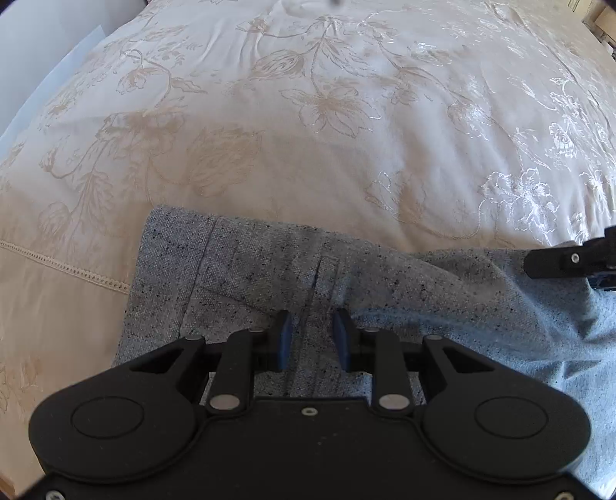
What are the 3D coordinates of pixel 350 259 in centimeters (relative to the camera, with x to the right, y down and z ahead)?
(1.9, 0.3, 14.3)

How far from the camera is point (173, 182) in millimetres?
188

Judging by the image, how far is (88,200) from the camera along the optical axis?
0.183 m

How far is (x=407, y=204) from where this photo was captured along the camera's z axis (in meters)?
0.192

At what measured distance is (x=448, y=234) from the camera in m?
0.187

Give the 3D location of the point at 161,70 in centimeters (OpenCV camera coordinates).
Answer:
(-16.3, -19.7, 22.8)

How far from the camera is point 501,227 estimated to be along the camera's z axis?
18.8 cm

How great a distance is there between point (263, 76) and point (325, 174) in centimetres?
12.6

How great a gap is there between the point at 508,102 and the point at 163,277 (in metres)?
0.380

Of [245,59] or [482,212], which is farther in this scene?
[245,59]

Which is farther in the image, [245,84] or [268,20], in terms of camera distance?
[268,20]

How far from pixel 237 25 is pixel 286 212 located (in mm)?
277

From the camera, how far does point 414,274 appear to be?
0.139 m

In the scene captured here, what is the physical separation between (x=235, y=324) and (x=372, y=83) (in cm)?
23.7

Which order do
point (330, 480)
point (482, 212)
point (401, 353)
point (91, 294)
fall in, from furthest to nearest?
point (482, 212), point (91, 294), point (401, 353), point (330, 480)

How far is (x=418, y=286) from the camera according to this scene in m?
0.138

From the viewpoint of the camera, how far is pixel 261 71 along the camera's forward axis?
0.228 m

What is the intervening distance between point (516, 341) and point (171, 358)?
0.174 meters

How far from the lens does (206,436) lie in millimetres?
48

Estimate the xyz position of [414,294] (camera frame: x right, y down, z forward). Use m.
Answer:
(0.052, 0.021, 0.137)

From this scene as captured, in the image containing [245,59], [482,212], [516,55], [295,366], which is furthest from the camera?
[516,55]

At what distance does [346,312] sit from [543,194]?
0.235m
